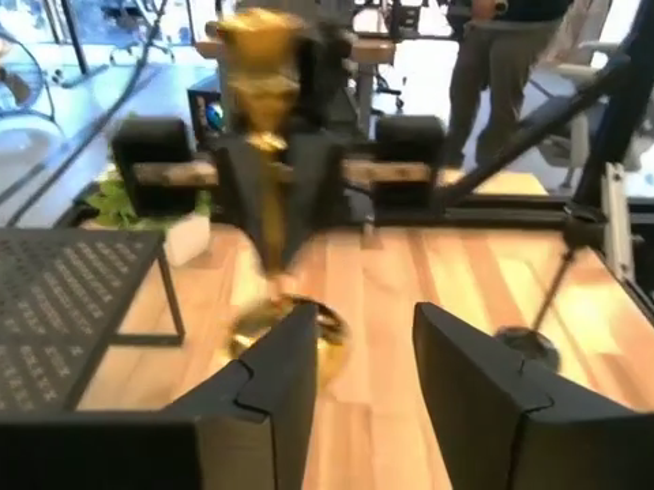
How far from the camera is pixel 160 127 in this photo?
23.8 centimetres

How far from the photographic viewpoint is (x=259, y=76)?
0.798 feet

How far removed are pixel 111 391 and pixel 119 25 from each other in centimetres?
476.8

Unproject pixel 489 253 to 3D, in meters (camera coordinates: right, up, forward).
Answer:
(0.223, -0.012, 0.603)

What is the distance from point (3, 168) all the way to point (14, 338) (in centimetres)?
292.9

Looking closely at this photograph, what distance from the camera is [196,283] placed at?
548 millimetres

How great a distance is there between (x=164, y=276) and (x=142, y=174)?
0.595ft

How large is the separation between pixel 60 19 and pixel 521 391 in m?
4.994

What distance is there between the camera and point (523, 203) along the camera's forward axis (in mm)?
679

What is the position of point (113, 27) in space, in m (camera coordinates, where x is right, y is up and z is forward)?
(-2.039, 2.077, 4.212)

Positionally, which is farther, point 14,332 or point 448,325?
point 14,332

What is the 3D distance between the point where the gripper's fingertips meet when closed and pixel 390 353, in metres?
0.365

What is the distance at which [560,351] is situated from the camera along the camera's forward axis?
0.458 meters

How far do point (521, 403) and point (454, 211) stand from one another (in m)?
0.625

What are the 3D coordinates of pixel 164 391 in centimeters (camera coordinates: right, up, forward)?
(-15.5, -14.0, 41.8)

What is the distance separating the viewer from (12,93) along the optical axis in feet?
10.822

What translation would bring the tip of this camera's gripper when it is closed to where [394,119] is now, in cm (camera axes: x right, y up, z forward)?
(2.9, 9.3, 14.8)

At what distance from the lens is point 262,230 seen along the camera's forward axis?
0.781ft

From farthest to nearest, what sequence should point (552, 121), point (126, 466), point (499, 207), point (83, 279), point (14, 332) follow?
point (499, 207)
point (552, 121)
point (83, 279)
point (14, 332)
point (126, 466)

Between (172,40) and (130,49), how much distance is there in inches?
16.69

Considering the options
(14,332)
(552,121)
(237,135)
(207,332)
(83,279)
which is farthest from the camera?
(552,121)

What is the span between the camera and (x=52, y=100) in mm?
3452

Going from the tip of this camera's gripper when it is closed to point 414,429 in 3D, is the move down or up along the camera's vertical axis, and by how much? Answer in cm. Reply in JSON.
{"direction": "down", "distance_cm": 14.3}

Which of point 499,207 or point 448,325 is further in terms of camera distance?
point 499,207

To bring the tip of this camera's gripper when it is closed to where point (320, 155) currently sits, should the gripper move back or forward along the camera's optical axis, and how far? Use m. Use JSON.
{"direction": "forward", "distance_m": 0.146}

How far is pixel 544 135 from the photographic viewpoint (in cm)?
56.2

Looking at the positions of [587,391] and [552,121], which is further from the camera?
[552,121]
